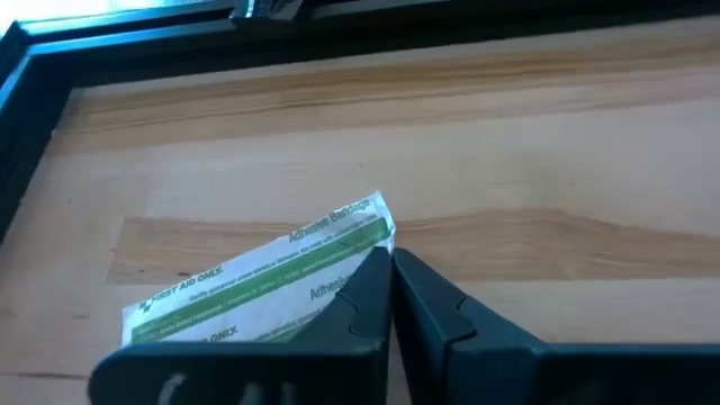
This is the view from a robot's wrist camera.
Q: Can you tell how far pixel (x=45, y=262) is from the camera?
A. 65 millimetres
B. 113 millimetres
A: B
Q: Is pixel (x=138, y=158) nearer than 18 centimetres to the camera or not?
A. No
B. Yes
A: B
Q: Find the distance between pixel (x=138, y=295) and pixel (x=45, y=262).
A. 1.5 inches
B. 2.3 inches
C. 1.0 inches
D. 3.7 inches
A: A
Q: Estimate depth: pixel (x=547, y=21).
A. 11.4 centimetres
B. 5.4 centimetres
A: A
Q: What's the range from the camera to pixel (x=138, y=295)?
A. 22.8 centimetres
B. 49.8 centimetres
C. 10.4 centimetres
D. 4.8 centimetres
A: C
